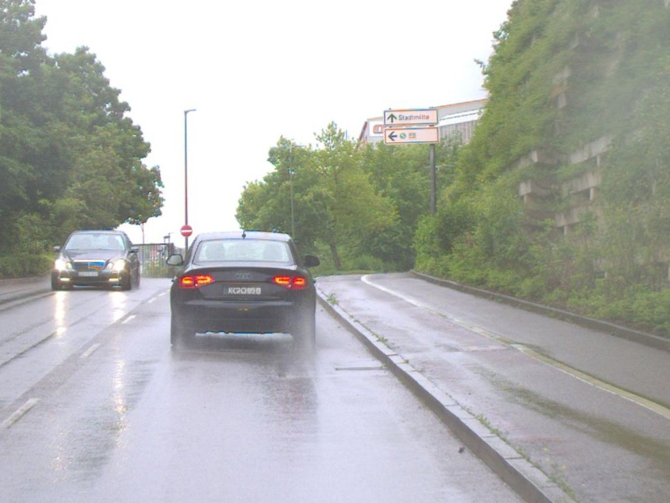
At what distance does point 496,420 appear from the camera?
1600 centimetres

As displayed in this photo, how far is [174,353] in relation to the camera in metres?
26.4

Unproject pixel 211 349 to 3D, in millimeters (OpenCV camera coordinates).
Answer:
(-1423, 1131, 26414)

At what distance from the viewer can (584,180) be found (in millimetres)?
44179

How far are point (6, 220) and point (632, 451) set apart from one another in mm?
51740

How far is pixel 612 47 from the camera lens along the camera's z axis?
45.3 metres

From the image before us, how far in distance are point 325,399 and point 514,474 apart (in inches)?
514

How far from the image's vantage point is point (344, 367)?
75.7 ft

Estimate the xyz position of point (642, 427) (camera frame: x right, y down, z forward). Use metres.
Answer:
(2.02, 1.16, 15.14)

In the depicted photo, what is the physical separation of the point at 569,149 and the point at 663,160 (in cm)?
1318

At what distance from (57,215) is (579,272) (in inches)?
1686

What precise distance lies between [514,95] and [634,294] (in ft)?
97.2

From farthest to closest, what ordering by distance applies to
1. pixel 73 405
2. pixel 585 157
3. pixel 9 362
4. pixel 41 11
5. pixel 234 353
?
pixel 41 11
pixel 585 157
pixel 234 353
pixel 9 362
pixel 73 405

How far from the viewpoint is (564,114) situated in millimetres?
46106

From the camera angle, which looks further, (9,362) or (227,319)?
(227,319)

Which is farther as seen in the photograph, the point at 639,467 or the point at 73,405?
the point at 73,405

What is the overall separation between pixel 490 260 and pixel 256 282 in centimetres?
1987

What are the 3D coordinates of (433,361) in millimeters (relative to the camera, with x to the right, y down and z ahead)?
(994, 1094, 23090)

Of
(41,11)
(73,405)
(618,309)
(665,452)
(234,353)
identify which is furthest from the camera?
(41,11)

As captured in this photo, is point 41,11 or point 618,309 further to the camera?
point 41,11

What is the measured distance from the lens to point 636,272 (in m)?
29.0

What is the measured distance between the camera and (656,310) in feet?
85.4

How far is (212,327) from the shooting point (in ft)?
86.8
